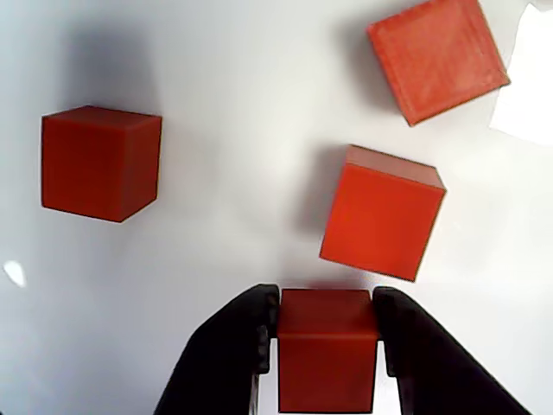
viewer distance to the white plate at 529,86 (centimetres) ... 10
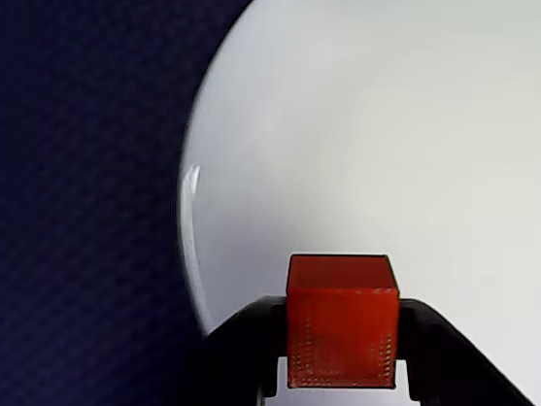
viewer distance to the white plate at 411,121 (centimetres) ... 20
